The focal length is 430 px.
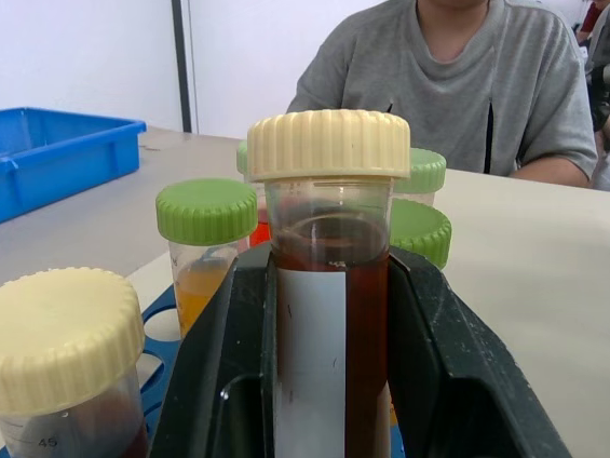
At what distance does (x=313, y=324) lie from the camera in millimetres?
78

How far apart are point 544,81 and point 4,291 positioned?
31.22 inches

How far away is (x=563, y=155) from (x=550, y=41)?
179 mm

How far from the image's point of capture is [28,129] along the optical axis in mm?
612

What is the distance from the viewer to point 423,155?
0.192 meters

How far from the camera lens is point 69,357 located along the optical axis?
77mm

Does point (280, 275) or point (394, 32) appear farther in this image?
point (394, 32)

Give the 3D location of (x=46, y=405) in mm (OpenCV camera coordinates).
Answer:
(-49, 34, 78)

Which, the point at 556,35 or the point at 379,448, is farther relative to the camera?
the point at 556,35

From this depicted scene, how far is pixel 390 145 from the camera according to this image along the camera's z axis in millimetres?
74

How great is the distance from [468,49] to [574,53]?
6.48 inches

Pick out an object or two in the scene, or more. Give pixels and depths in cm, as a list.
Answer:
- dark red-brown test tube [329, 300]: 7.7 cm

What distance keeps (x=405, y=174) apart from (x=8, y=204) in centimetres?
42.8

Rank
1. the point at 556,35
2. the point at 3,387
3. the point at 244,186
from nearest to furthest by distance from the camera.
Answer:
the point at 3,387 < the point at 244,186 < the point at 556,35

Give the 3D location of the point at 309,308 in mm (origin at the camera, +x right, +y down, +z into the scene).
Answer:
(1, 15, 78)

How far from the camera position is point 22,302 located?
9.0 cm

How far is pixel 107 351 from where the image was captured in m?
0.081

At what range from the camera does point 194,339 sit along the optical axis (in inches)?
2.64
